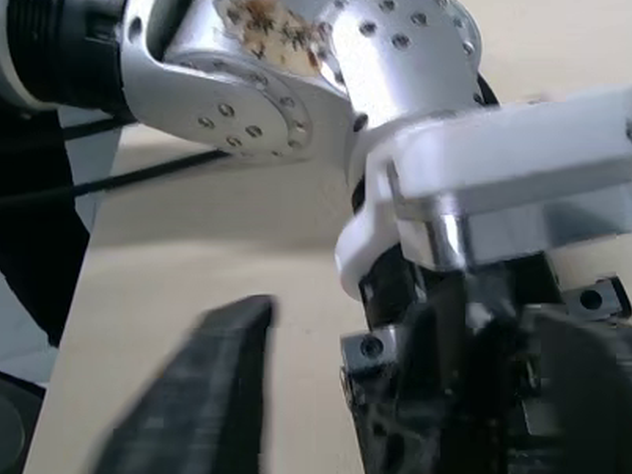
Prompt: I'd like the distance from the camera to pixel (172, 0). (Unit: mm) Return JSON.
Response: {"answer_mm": 204}

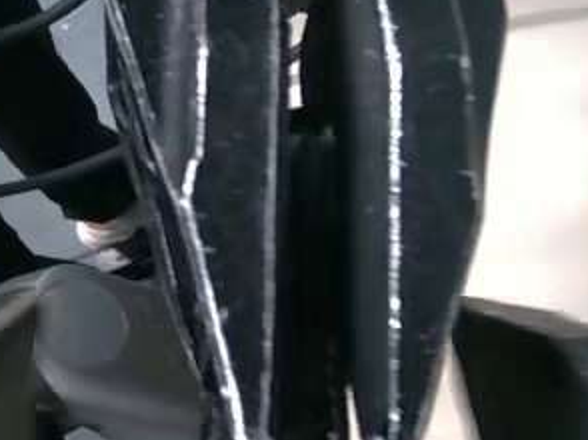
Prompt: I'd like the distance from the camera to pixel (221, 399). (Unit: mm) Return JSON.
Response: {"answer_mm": 64}

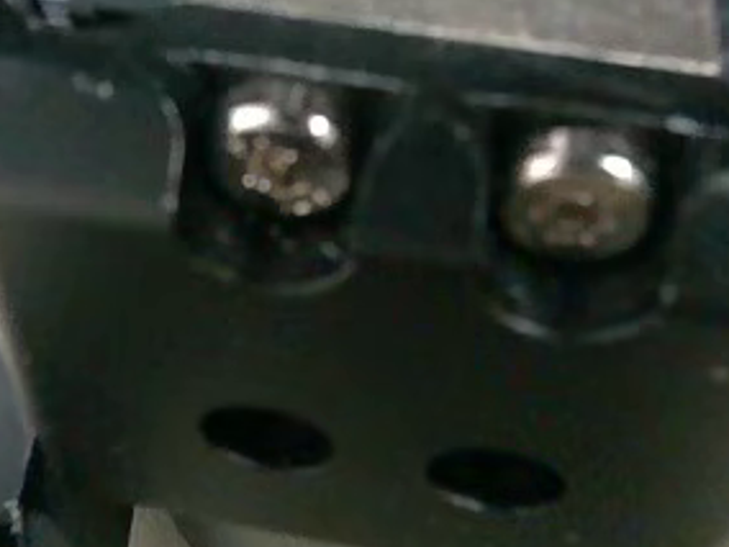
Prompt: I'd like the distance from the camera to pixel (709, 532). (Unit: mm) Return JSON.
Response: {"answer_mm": 55}

